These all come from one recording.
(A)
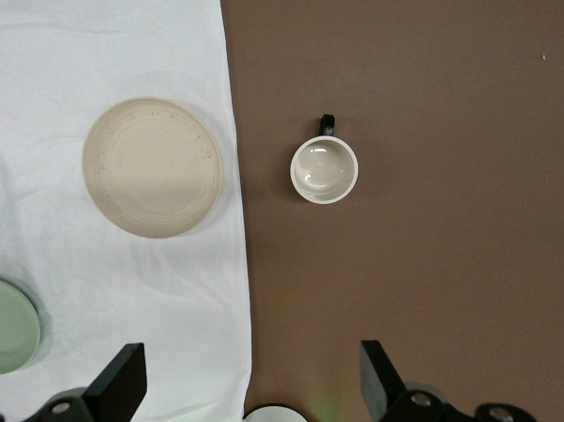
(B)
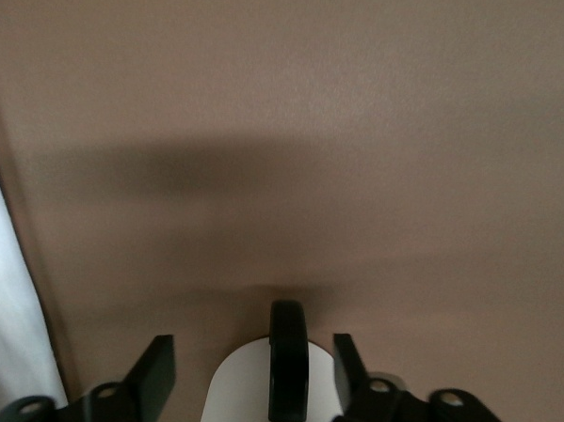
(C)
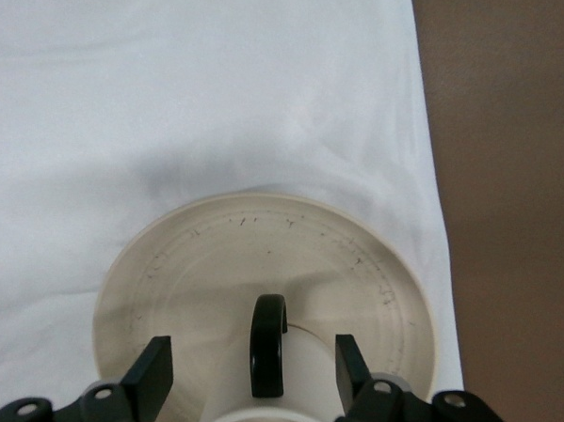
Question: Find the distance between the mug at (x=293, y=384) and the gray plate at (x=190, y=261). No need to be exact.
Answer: Measured in 3D, the distance from the mug at (x=293, y=384) to the gray plate at (x=190, y=261) is 102 mm.

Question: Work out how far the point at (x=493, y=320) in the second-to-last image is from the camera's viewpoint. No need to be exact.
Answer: The point at (x=493, y=320) in the second-to-last image lies at roughly 220 mm from the camera.

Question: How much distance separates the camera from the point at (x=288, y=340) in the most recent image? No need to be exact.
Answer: The scene depth at the point at (x=288, y=340) in the most recent image is 224 mm.

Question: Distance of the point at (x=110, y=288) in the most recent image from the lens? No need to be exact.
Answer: The range from the camera to the point at (x=110, y=288) in the most recent image is 239 mm.

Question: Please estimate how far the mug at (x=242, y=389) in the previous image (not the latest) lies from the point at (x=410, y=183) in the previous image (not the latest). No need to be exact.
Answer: The segment joining the mug at (x=242, y=389) in the previous image (not the latest) and the point at (x=410, y=183) in the previous image (not the latest) has a length of 139 mm.

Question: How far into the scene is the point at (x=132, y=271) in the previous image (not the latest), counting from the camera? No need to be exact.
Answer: The range from the camera to the point at (x=132, y=271) in the previous image (not the latest) is 206 mm.

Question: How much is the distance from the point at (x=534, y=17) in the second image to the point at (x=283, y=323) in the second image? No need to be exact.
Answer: The distance from the point at (x=534, y=17) in the second image to the point at (x=283, y=323) in the second image is 198 mm.

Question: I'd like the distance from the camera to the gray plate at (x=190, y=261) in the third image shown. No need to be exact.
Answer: Seen from the camera, the gray plate at (x=190, y=261) in the third image shown lies at a depth of 240 mm.

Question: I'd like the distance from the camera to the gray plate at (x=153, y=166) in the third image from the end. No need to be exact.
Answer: The gray plate at (x=153, y=166) in the third image from the end has a depth from the camera of 585 mm.

